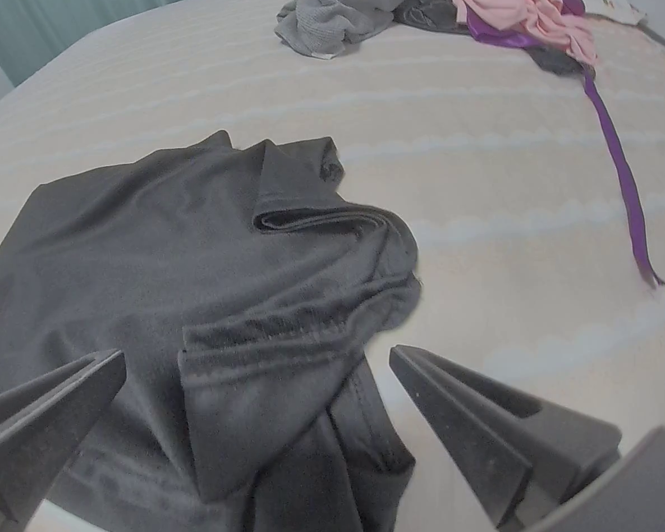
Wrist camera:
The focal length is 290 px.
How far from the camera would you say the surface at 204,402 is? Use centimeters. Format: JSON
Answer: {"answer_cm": 10.9}
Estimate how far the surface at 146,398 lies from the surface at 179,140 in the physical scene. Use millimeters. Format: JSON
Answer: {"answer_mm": 216}
